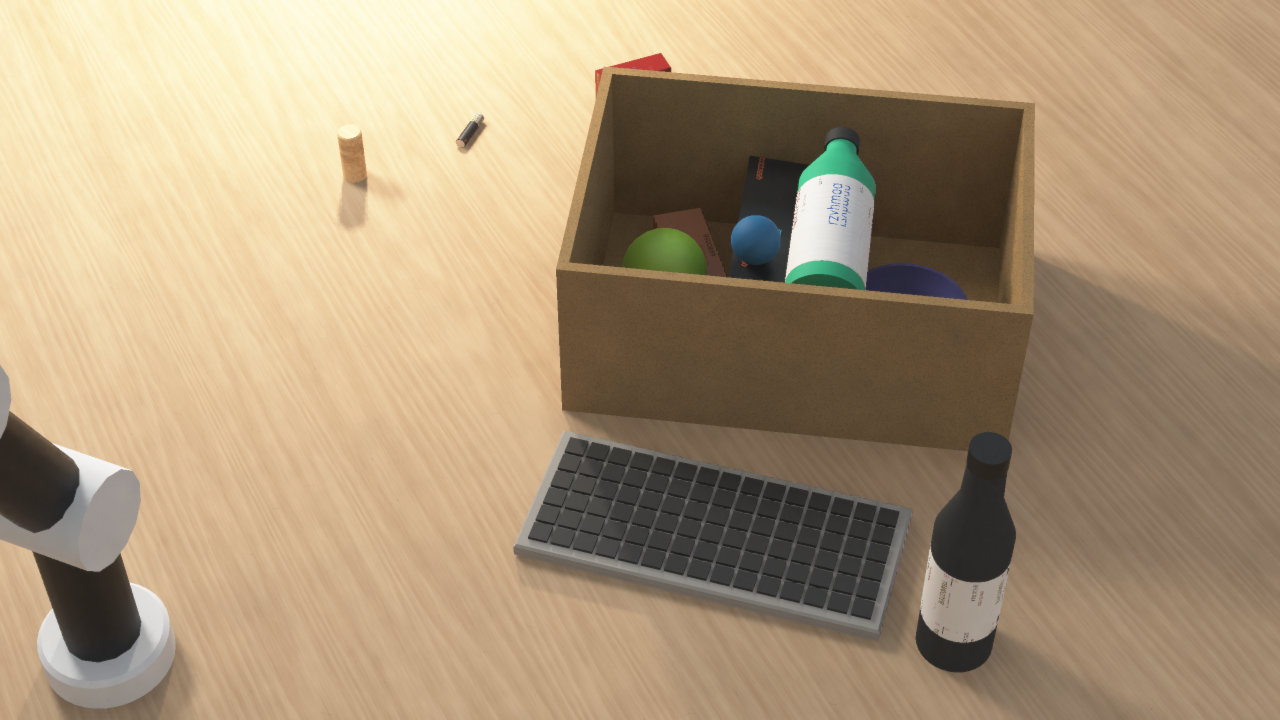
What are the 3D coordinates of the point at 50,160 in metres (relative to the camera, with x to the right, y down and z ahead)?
(-0.573, -0.194, 1.985)

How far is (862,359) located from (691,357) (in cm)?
14.1

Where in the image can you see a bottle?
(968,562)

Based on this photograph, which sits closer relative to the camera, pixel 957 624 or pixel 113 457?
pixel 957 624

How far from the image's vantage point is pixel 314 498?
5.561 ft

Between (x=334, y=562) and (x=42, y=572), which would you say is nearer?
(x=42, y=572)

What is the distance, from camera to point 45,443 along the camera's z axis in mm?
1369

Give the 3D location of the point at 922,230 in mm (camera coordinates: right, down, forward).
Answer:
(262, -120, 1892)

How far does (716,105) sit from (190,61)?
600mm

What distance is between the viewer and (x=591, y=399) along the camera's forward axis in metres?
1.746

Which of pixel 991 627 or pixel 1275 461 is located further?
pixel 1275 461

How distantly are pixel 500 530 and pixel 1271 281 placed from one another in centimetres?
75.0

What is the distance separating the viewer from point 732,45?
2106 millimetres

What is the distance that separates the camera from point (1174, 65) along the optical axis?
2083 millimetres

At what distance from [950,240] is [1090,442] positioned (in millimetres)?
260

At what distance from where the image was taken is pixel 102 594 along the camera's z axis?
1491 millimetres

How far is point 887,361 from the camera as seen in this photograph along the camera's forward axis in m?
1.663

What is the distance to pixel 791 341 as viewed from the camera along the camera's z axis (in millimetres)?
1661
